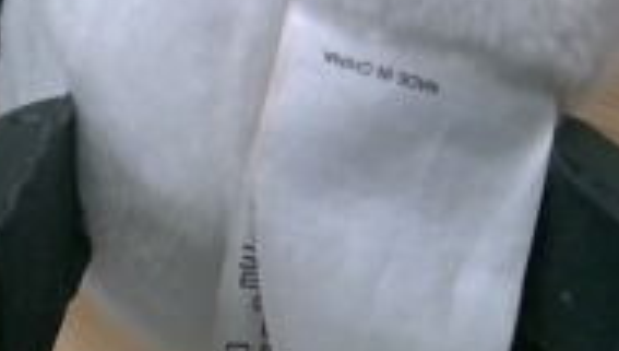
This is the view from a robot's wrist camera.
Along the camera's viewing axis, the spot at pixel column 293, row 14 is 3.1 inches out.
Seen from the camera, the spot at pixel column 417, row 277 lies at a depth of 3.2 inches.
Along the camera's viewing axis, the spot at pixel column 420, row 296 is 3.2 inches out.
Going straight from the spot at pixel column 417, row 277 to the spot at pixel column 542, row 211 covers 0.7 inches.
